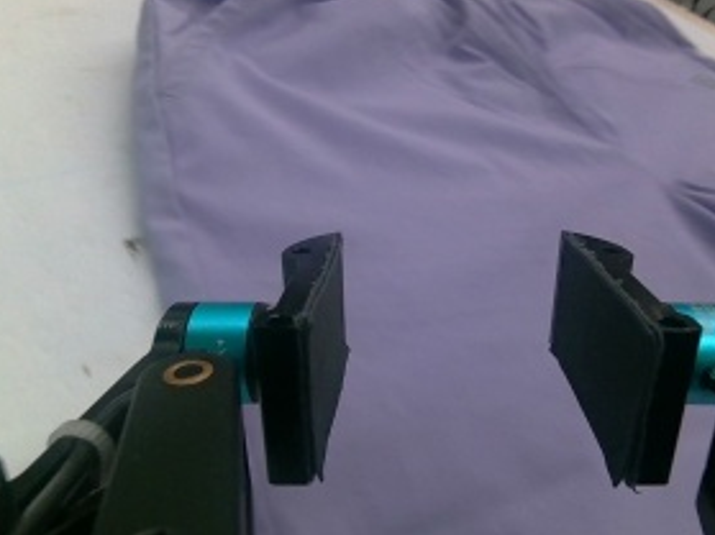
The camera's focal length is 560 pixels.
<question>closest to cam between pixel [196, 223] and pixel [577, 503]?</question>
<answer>Pixel [577, 503].</answer>
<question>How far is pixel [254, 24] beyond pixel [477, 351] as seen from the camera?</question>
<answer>Pixel [254, 24] is 10.2 cm farther back.</answer>
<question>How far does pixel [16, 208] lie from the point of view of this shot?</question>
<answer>It's about 17.3 cm away.</answer>
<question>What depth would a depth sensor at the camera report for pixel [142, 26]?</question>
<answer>Somewhere near 25.1 cm.</answer>
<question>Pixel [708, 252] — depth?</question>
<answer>Roughly 22.3 cm.</answer>
